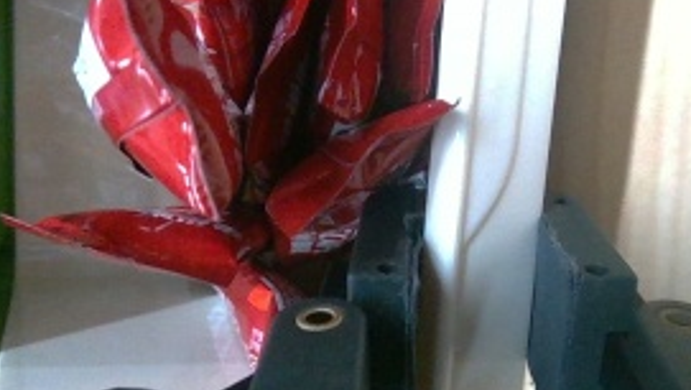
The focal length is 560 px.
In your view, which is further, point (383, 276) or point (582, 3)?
point (582, 3)

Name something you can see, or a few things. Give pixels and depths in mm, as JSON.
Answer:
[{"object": "white tray", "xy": [488, 166], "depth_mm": 85}]

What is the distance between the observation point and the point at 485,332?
8.7 cm

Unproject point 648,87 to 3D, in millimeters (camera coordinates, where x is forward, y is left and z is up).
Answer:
(114, -66, 23)

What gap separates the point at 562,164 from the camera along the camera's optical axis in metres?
0.127

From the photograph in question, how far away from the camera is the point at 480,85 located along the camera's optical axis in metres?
0.083

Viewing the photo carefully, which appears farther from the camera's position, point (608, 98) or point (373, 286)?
point (608, 98)

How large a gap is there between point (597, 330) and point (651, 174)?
0.190 feet

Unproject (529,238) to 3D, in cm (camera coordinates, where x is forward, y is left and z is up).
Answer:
(8.7, -3.0, -0.7)

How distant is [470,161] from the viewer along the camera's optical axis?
0.275 feet

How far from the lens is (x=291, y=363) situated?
66 millimetres

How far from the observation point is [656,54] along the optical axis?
0.112 metres

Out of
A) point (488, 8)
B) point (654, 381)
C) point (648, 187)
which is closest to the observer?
point (654, 381)

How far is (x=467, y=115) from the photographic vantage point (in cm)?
8.3

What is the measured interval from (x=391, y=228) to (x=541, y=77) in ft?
0.111

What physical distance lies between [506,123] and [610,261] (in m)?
0.026

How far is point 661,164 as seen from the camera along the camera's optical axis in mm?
111

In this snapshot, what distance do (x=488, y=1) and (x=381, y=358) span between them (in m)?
0.055
